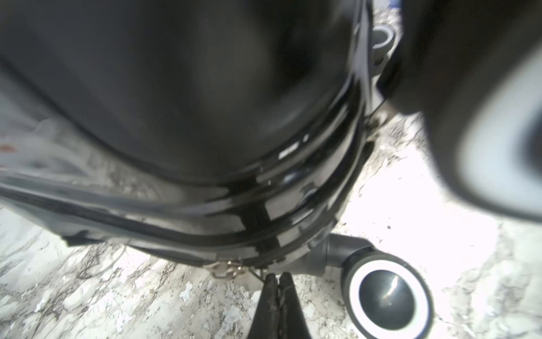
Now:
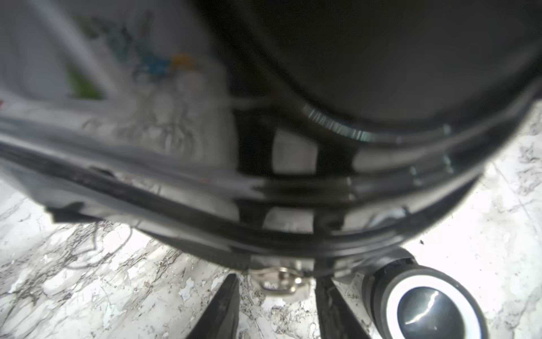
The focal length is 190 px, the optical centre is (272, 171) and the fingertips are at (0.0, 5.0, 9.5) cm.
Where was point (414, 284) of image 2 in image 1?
[370, 268]
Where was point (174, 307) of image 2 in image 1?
[176, 308]
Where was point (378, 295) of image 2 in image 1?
[343, 281]
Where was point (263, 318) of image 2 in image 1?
[253, 309]
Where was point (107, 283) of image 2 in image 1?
[118, 294]
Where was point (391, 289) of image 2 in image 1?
[352, 275]
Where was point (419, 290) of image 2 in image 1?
[375, 273]
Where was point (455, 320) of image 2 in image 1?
[406, 295]
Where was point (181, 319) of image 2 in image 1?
[183, 317]
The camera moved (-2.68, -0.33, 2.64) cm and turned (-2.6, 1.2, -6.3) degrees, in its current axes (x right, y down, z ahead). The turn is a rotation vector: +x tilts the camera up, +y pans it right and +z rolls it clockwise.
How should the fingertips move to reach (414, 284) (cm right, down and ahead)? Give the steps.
Same point in image 1: (370, 268)
Lens distortion: small
Corrected for the turn = (370, 268) rotated by (2.6, -1.2, 6.3) degrees = (353, 266)
Shift in x = 353 - 414 = -61 px
Pixels from centre = 353 - 272 = 81 px
Depth = (focal length * move right - pixels from centre * move ahead) / shift = (190 * (-2.68) - 81 * 2.64) / (-61) = (-509.2 - 213.84) / (-61) = -723.04 / (-61) = 11.9 cm
Right of the camera ~ 8.9 cm
Down from the camera ~ 6.6 cm
From the fingertips = (right, down, depth) - fingertips = (8.9, 6.6, 11.9) - (0.0, 5.0, 9.5) = (8.9, 1.6, 2.4) cm
Between the fingers? no
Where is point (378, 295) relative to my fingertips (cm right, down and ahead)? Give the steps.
Same point in image 1: (343, 281)
Lens distortion: small
Corrected for the turn = (343, 281) rotated by (2.6, -1.2, 6.3) degrees = (325, 276)
Shift in x = 325 - 378 = -53 px
Pixels from centre = 325 - 272 = 53 px
Depth = (focal length * move right - pixels from centre * move ahead) / shift = (190 * (-2.68) - 53 * 2.64) / (-53) = (-509.2 - 139.92) / (-53) = -649.12 / (-53) = 12.2 cm
Right of the camera ~ 6.8 cm
Down from the camera ~ 7.4 cm
From the fingertips = (right, down, depth) - fingertips = (6.8, 7.4, 12.2) - (0.0, 5.0, 9.5) = (6.8, 2.4, 2.7) cm
Between the fingers? no
